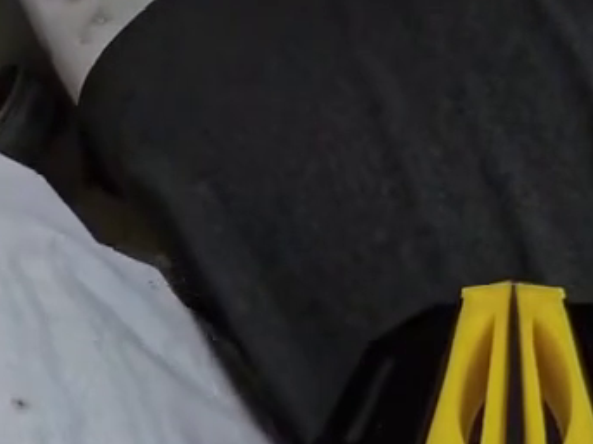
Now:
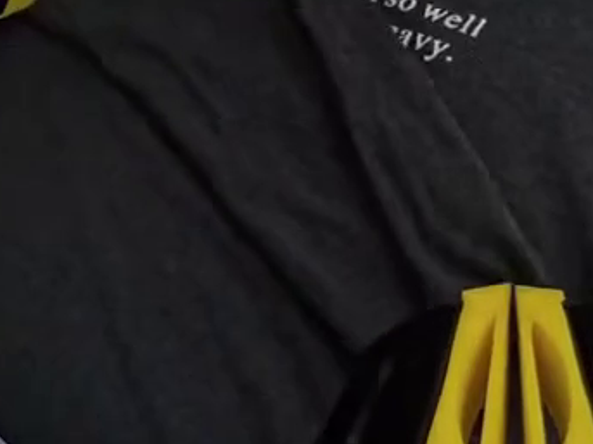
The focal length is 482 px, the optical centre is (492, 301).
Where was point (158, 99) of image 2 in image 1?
[442, 3]
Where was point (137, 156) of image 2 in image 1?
[421, 33]
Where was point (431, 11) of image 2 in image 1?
out of view
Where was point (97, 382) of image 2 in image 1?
[351, 169]
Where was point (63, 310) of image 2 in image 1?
[328, 118]
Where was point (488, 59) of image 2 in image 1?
out of view
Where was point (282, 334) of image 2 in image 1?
[532, 157]
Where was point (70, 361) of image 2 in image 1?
[325, 153]
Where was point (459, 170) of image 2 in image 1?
out of view
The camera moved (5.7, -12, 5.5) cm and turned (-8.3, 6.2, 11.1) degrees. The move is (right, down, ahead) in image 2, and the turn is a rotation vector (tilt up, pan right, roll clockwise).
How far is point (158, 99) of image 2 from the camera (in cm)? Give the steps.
Same point in image 1: (442, 3)
Lens distortion: too large to triangulate
Depth ≈ 18.2 cm
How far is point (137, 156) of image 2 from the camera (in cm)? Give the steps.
Same point in image 1: (421, 33)
Lens distortion: too large to triangulate
Depth ≈ 18.0 cm
